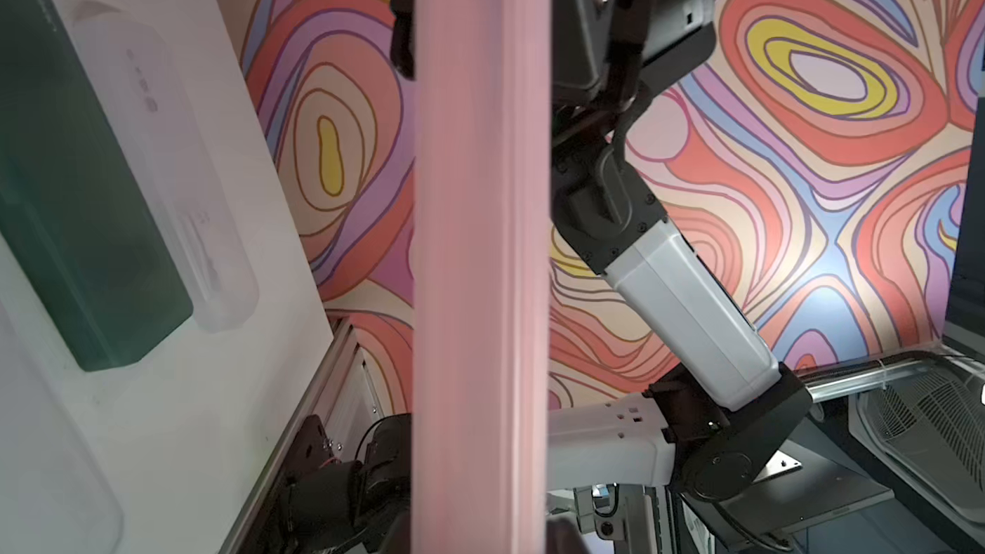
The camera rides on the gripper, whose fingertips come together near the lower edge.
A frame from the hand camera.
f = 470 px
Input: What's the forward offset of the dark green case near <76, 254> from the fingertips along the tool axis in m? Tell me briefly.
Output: That'd be 0.192 m.
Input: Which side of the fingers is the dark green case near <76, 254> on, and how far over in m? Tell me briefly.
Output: Roughly 0.247 m left.
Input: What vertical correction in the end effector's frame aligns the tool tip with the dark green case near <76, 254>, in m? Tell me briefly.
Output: It's 0.026 m down in the gripper's frame.
